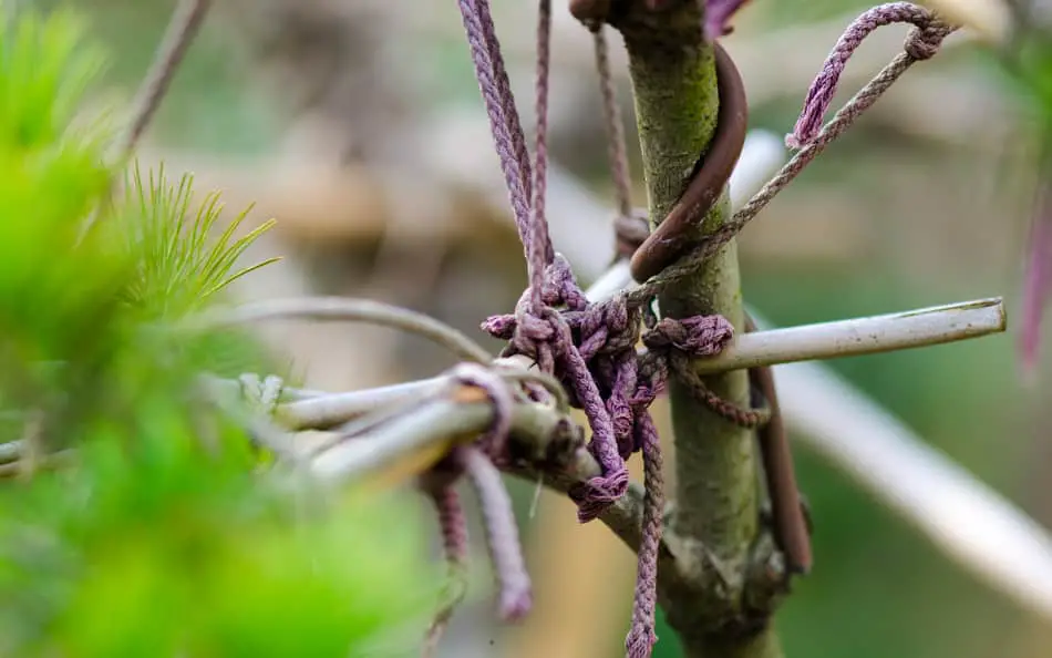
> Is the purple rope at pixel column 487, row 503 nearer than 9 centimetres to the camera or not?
No
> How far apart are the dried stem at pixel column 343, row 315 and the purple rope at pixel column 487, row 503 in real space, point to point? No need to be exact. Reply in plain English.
~4 centimetres
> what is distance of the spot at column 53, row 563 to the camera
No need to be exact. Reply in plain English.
19 centimetres from the camera.
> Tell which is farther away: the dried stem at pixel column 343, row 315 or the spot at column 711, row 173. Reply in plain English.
The spot at column 711, row 173 is further.
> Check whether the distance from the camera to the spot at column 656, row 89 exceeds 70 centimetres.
No
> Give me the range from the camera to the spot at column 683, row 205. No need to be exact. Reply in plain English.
Somewhere near 28 centimetres.
